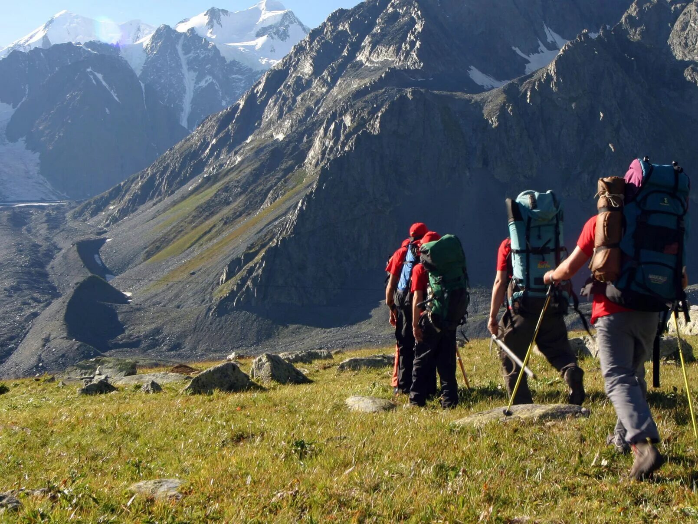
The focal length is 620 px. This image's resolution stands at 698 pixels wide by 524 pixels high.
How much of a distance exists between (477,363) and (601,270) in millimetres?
10510

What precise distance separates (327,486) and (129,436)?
432 cm

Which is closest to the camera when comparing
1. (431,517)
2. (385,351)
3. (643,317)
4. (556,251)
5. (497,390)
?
(431,517)

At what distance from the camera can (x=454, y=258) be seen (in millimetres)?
10037

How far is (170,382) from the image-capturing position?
61.8 ft

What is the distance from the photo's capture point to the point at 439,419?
28.0 ft

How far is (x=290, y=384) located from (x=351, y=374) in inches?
91.8

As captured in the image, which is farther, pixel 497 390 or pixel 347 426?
pixel 497 390

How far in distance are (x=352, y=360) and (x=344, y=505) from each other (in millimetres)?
14112

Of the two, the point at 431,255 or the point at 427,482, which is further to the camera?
the point at 431,255

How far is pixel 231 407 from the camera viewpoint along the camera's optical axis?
11087 millimetres

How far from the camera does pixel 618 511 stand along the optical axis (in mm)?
5112

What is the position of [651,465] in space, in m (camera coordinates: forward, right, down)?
(5.67, 2.77, 1.86)

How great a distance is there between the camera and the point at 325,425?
28.5 ft

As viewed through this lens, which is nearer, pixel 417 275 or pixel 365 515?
pixel 365 515

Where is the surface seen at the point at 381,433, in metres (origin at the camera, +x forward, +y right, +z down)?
(7.77, 0.41, 2.15)

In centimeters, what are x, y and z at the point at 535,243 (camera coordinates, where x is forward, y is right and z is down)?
(931, 280, -27)

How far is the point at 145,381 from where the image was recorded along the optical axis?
19.9 m

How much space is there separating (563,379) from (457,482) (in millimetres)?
4847

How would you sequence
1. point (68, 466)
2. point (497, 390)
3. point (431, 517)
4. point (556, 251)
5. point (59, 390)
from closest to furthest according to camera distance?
point (431, 517), point (68, 466), point (556, 251), point (497, 390), point (59, 390)

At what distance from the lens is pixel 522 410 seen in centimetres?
796

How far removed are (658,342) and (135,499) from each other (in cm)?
557

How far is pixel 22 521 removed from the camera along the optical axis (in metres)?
4.93
